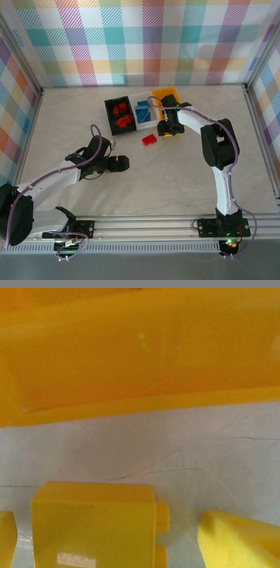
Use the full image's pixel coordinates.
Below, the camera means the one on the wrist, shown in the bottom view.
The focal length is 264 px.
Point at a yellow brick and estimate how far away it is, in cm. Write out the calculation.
Position in the image: (92, 531)
Edge pixels: (33, 533), (156, 533)
Size in the image = 156 - 33 = 123 px
Real size ~ 3.8 cm
Distance from the camera = focal length * real size / size in the image = 264 * 3.8 / 123 = 8.2 cm
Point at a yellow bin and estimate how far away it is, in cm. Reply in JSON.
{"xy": [126, 350], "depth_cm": 4.5}
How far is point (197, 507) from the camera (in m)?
0.092
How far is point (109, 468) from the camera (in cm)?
9.2
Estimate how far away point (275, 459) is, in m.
0.086
